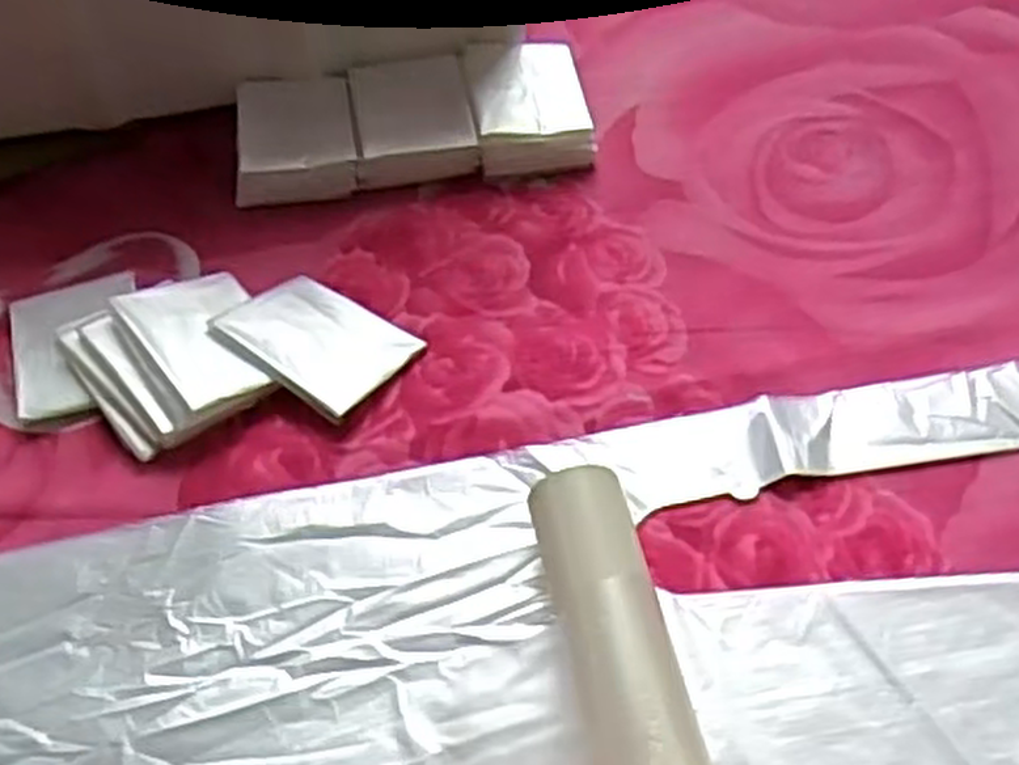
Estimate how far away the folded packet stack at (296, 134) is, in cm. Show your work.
Edges: (299, 79), (299, 202)
Actual size ≈ 6.9 cm
Apparent size = 202 − 79 = 123 px
Focal length ≈ 1020 px
Depth = focal length × actual size ÷ apparent size = 1020 × 6.9 ÷ 123 = 57.2 cm
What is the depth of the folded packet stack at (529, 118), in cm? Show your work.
Edges: (529, 42), (529, 175)
Actual size ≈ 7.6 cm
Apparent size = 175 − 42 = 133 px
Depth = focal length × actual size ÷ apparent size = 1020 × 7.6 ÷ 133 = 58.3 cm
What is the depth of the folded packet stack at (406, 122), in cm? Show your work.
Edges: (355, 128), (472, 112)
Actual size ≈ 6.7 cm
Apparent size = √((472 − 355)² + (128 − 112)²) = 118 px
Depth = focal length × actual size ÷ apparent size = 1020 × 6.7 ÷ 118 = 57.9 cm
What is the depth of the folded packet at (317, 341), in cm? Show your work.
Edges: (208, 323), (425, 348)
Actual size ≈ 10.5 cm
Apparent size = √((425 − 208)² + (348 − 323)²) = 218 px
Depth = focal length × actual size ÷ apparent size = 1020 × 10.5 ÷ 218 = 49.1 cm
